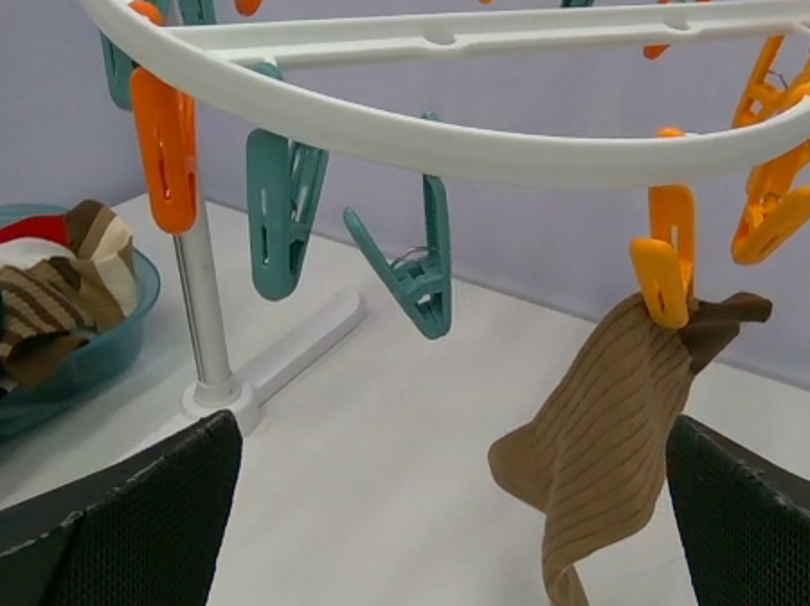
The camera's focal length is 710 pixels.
Estimate how far the teal clip located at (283, 169) sits to the left or right of the gripper tips.
1. right 2.2 inches
2. left 2.2 inches
Answer:
2
Is the brown sock located at (587, 463) less than 10 inches from where the fingers end?
1. No
2. Yes
Answer:
2
The teal clip located at (283, 169): still ahead of the fingertips after they advance 8.1 inches in the direction they face?
1. Yes
2. No
Answer:
2
